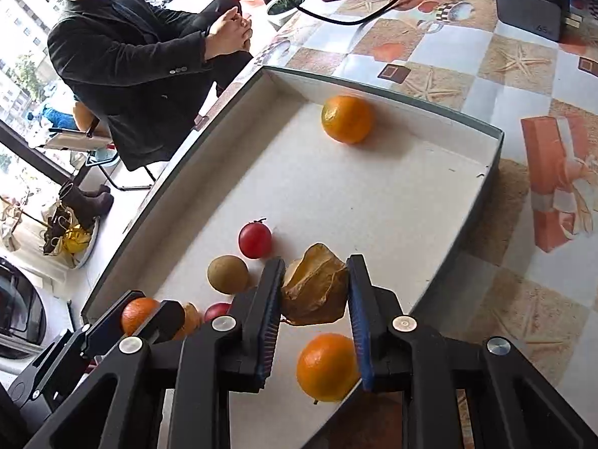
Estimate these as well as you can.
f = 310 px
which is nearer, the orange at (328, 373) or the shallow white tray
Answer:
the orange
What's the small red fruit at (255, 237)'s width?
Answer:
2.2 centimetres
